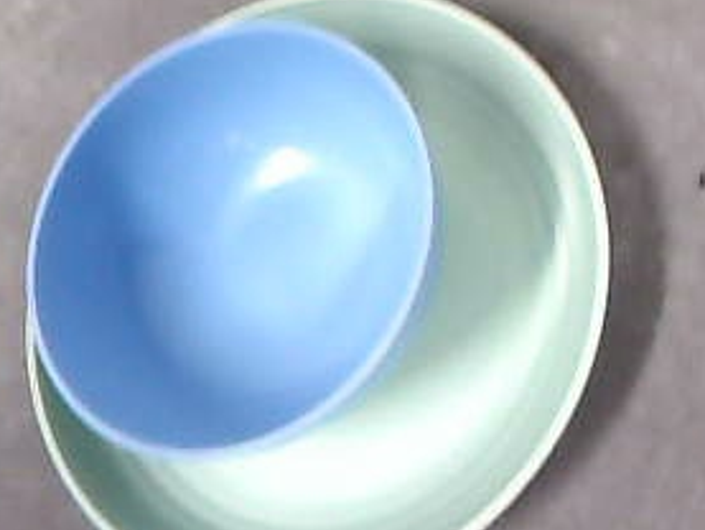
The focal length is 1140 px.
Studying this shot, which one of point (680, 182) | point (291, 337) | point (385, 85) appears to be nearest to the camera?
point (385, 85)

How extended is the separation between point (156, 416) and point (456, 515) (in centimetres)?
9.3

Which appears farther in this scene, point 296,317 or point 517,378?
point 296,317

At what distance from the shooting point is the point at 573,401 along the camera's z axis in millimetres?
321

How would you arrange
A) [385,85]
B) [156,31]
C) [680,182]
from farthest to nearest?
[156,31]
[680,182]
[385,85]

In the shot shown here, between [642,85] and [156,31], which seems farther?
[156,31]

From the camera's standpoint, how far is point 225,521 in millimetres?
377

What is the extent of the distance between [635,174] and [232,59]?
0.131 metres

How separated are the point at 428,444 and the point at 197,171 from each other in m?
0.120

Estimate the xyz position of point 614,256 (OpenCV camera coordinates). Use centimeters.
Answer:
(7.9, -0.3, 35.4)

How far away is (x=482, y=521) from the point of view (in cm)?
32.6

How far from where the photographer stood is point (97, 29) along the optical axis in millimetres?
455

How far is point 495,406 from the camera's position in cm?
35.4

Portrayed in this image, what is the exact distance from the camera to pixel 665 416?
33.6 centimetres

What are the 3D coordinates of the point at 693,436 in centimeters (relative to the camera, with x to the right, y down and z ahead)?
(9.4, 4.7, 33.1)

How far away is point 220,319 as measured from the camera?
1.271ft

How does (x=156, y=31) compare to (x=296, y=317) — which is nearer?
(x=296, y=317)

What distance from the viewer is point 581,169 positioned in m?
0.340

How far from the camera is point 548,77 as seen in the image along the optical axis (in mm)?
346

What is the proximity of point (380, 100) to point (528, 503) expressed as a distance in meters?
0.125

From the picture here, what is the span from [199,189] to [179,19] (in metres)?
0.086

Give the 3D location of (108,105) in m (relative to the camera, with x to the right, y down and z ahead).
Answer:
(-0.078, -0.051, 0.362)
